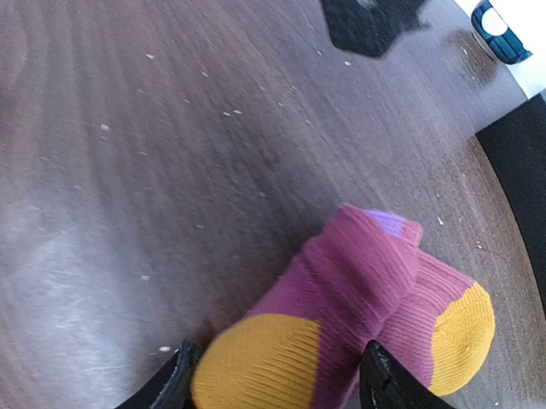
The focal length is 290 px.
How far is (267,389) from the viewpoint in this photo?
0.236 feet

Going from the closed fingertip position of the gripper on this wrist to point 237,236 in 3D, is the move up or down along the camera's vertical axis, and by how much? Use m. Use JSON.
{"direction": "up", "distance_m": 0.040}

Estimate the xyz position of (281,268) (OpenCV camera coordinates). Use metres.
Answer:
(0.002, 0.028, 0.121)

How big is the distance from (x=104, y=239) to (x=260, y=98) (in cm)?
10.1

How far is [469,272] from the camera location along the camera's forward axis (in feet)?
0.529

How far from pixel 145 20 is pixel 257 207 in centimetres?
13.2

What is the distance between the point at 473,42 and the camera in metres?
0.317

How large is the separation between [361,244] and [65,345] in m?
0.120

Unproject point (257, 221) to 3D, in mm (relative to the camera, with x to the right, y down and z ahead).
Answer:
(-9, 8, 124)

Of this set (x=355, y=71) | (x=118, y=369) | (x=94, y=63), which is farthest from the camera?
(x=355, y=71)

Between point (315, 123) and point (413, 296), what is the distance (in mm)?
101

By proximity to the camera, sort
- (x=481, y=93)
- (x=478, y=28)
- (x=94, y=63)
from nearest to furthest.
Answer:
(x=94, y=63) → (x=481, y=93) → (x=478, y=28)

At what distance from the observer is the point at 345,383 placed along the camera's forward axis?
8.2 centimetres

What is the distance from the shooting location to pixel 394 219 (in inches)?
4.10

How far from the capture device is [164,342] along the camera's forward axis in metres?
0.096

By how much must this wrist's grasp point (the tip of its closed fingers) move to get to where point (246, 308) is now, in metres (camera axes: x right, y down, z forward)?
(-0.014, -0.012, 0.019)

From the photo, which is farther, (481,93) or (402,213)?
(481,93)

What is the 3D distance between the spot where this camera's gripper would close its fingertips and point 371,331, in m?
0.033

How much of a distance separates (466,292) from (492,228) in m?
0.094

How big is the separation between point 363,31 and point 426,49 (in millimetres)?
240

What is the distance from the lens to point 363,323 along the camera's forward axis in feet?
0.300

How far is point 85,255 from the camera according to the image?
0.313 ft

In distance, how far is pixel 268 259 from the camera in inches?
4.74

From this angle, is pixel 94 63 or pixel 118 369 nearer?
pixel 118 369

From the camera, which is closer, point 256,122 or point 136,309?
point 136,309

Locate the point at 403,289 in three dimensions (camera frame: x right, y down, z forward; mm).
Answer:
(47, 32, 97)

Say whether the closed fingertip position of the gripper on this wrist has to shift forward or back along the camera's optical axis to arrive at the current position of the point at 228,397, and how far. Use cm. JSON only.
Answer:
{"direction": "back", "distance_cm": 2.3}
